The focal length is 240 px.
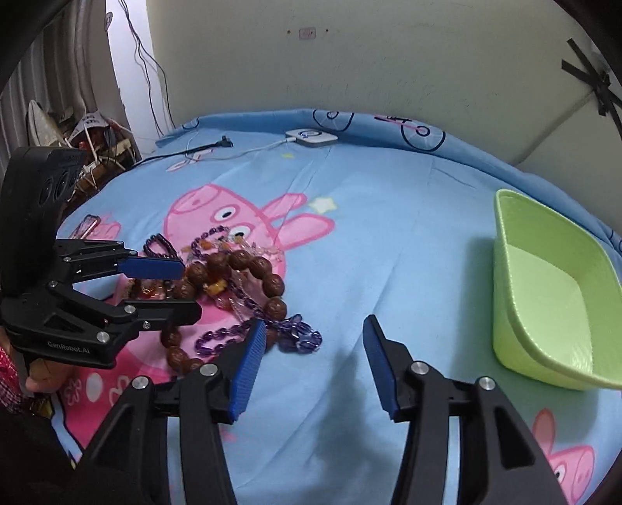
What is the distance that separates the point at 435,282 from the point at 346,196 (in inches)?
5.22

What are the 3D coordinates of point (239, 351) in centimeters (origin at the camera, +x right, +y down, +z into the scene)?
(-2.9, 3.5, 8.8)

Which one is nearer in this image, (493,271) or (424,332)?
(424,332)

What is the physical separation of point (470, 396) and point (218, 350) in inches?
5.59

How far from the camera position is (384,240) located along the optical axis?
198mm

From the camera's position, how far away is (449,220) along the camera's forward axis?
0.212 m

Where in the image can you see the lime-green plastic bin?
(545, 295)

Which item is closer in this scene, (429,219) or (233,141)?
(429,219)

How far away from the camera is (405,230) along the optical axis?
205mm

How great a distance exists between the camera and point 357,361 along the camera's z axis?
131 millimetres

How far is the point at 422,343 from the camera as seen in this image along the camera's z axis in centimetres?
13.3

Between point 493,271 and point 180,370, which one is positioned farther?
point 493,271

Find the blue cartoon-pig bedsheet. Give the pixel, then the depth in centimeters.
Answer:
[388,217], 21.9 centimeters

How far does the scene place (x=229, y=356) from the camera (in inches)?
3.35

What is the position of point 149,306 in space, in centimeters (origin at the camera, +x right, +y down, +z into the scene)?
(-9.6, 2.4, 11.5)

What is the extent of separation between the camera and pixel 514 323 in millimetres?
82

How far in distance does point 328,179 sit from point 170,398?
0.267m

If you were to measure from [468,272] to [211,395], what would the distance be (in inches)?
7.70

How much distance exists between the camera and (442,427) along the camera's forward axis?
47 millimetres
